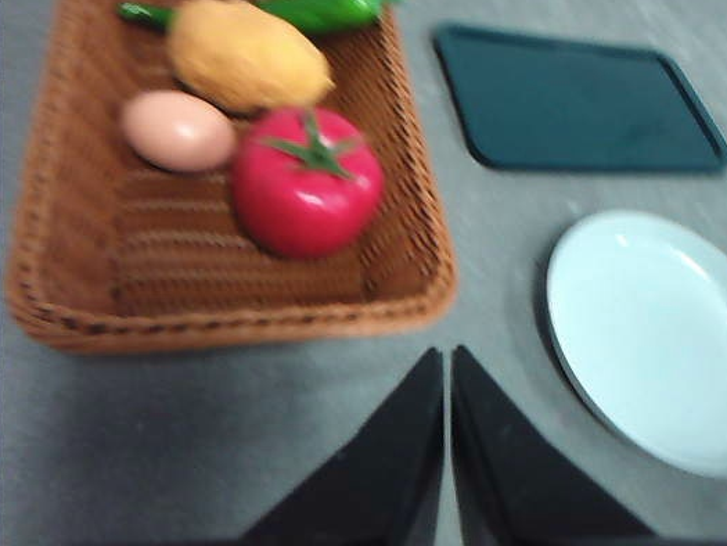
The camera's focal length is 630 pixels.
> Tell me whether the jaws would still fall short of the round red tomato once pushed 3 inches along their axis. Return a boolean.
True
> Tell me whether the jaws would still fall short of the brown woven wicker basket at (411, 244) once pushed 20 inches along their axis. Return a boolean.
False
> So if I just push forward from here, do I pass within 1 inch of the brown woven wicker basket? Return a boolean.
False
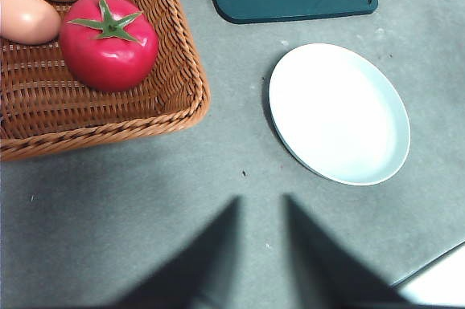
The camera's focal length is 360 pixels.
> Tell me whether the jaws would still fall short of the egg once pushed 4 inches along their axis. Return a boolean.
True
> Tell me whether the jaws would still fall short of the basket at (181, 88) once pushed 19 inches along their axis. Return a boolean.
False
